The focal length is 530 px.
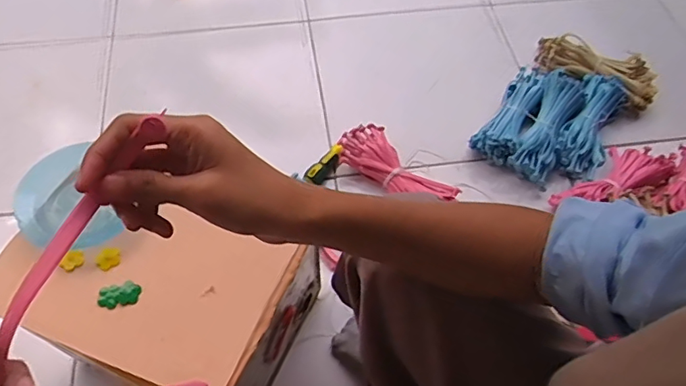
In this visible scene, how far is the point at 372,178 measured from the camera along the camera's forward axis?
0.86m

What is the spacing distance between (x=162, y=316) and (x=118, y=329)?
1.63 inches

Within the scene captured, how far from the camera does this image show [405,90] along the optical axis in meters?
1.22

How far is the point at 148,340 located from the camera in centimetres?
50.1

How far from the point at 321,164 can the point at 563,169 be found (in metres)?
0.40

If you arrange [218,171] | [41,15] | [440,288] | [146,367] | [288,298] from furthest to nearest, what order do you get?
1. [41,15]
2. [288,298]
3. [146,367]
4. [440,288]
5. [218,171]

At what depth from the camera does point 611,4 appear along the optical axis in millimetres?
1164

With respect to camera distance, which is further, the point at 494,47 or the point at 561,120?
the point at 494,47

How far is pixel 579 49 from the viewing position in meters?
0.95

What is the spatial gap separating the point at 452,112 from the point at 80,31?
0.97 m

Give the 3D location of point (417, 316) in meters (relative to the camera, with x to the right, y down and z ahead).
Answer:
(0.056, 0.094, 0.402)

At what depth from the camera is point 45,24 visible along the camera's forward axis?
4.368 ft

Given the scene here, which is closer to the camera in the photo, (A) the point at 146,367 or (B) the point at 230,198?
(B) the point at 230,198

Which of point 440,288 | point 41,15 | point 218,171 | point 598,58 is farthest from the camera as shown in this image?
point 41,15

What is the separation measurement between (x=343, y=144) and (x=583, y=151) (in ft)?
1.28

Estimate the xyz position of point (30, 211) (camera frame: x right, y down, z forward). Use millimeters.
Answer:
(-322, 19, 544)

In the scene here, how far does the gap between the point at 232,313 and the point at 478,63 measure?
33.03 inches

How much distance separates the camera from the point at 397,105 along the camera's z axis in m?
1.25

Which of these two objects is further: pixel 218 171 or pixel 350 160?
pixel 350 160

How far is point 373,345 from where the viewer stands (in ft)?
1.46

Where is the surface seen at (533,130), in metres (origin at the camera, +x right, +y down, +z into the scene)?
(0.315, -0.103, 0.871)

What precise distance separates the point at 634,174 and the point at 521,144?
186 mm

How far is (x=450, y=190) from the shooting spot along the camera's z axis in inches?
32.55
